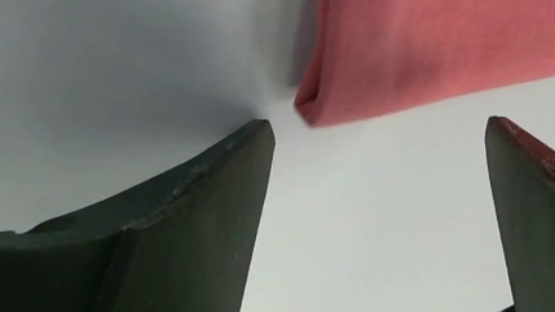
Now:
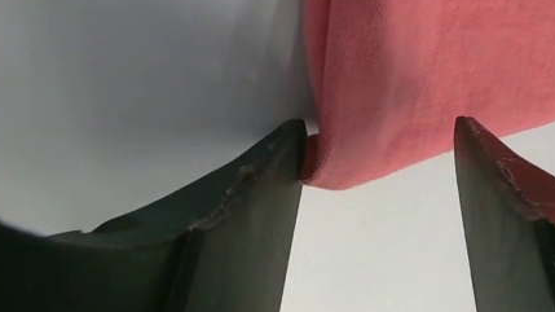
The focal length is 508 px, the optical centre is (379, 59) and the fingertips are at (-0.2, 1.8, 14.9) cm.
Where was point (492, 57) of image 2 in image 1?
out of view
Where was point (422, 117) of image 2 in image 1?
[434, 54]
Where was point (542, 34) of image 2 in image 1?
out of view
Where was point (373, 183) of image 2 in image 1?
[378, 118]
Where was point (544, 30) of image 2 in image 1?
out of view
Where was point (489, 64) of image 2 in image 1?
[505, 4]
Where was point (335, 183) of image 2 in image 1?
[335, 117]
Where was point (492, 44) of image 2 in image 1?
out of view
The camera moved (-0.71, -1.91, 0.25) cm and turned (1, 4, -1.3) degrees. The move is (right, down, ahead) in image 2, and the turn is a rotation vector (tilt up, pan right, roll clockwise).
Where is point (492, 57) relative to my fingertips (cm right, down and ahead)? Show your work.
In image 1: out of view, so can't triangulate
Depth ~ 17.7 cm
Right of the camera = (x - centre x) * depth / focal length = (492 - 379) * 17.7 / 508 = 3.9 cm
Down from the camera = (y - centre y) * depth / focal length = (57 - 59) * 17.7 / 508 = -0.1 cm
From the fingertips = (right, down, depth) - fingertips = (3.9, -0.1, 17.7) - (-0.2, 1.8, 14.9) = (4.1, -1.9, 2.8) cm
If I closed now, would that point be between the fingertips? no
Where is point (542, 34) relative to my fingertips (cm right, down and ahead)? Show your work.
In image 1: out of view, so can't triangulate
Depth ~ 19.5 cm
Right of the camera = (x - centre x) * depth / focal length = (542 - 379) * 19.5 / 508 = 6.3 cm
Down from the camera = (y - centre y) * depth / focal length = (34 - 59) * 19.5 / 508 = -1.0 cm
From the fingertips = (right, down, depth) - fingertips = (6.3, -1.0, 19.5) - (-0.2, 1.8, 14.9) = (6.5, -2.8, 4.6) cm
If I closed now, would that point be between the fingertips? no
